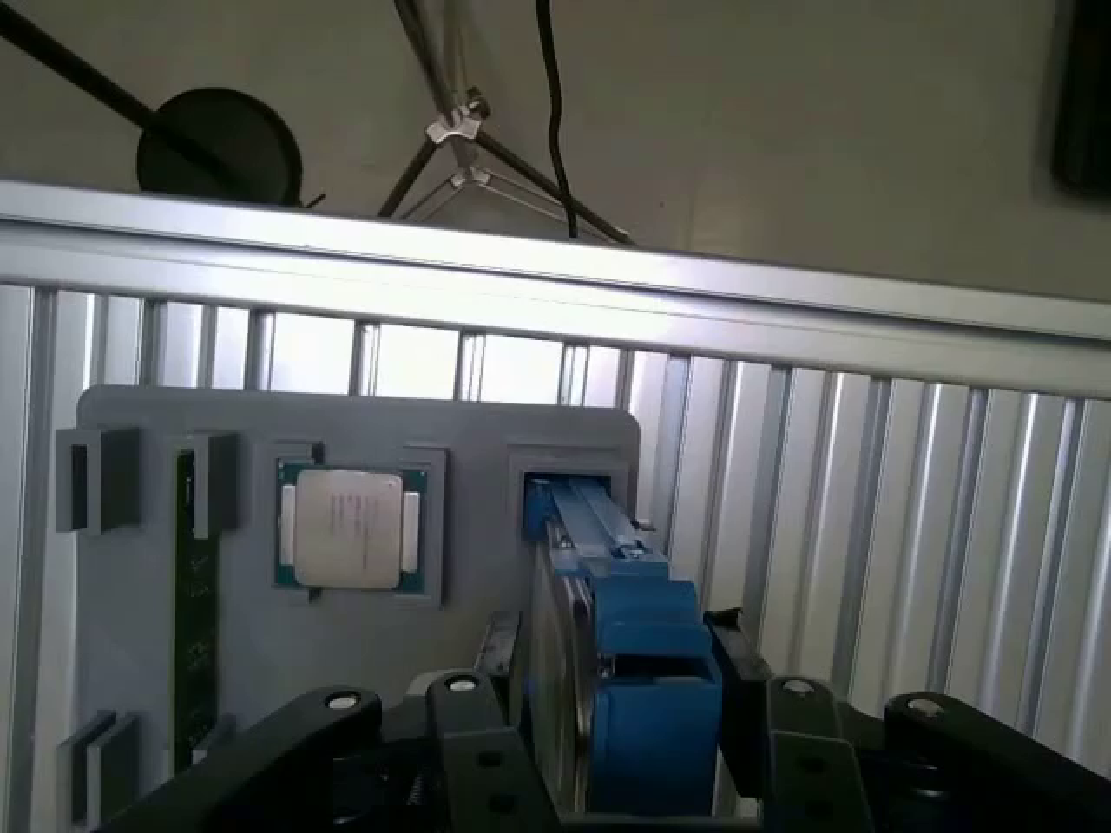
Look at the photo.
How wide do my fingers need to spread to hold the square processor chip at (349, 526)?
4.9 centimeters.
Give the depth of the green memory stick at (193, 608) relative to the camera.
24.1 centimeters.
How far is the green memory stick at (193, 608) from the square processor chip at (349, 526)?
6.3 centimeters.
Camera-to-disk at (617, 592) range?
13.0 centimeters.
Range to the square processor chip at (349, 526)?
24.1 centimeters.
